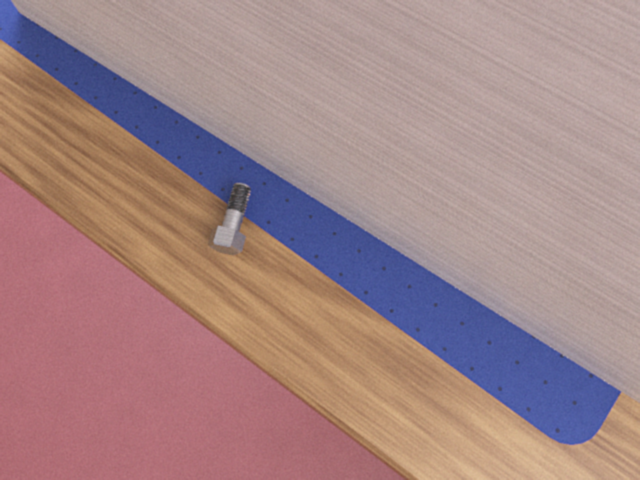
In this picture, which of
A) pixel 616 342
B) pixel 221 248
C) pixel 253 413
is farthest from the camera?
pixel 253 413

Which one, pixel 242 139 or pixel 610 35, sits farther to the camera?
pixel 242 139

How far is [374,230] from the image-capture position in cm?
25.2

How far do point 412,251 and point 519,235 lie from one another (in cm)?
6.8

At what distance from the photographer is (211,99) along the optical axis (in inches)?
9.46

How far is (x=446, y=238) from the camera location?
21.5cm

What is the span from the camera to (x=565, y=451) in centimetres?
22.9

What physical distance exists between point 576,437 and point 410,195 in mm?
114

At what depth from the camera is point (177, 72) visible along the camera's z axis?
238 mm

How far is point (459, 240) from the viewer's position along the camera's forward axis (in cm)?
21.0

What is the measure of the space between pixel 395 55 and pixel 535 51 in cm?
3.7

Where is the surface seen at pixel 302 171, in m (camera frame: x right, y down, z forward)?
(-0.007, -0.027, 0.246)

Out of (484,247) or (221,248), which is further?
(221,248)

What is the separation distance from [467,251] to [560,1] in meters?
0.12

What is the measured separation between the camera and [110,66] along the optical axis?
28.2 cm

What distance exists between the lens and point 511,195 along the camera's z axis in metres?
0.17

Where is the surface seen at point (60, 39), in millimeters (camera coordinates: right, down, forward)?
(-123, -95, 292)
